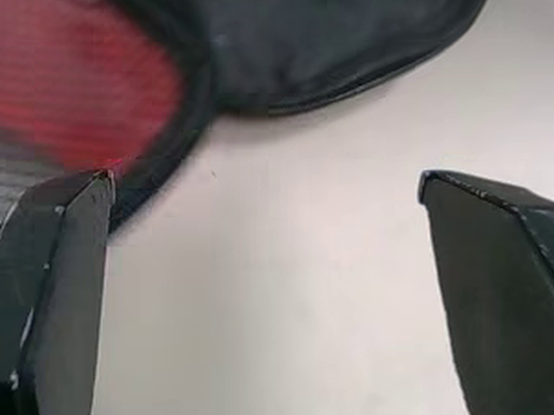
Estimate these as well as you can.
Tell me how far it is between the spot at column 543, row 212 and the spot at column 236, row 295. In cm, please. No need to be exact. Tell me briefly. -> Approximately 10 cm.
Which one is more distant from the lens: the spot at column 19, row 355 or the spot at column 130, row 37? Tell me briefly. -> The spot at column 130, row 37.
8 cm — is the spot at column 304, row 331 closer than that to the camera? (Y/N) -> N
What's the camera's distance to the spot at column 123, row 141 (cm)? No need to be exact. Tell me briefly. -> Depth: 19 cm.
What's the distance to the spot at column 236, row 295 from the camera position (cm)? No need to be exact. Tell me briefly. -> Maybe 17 cm.
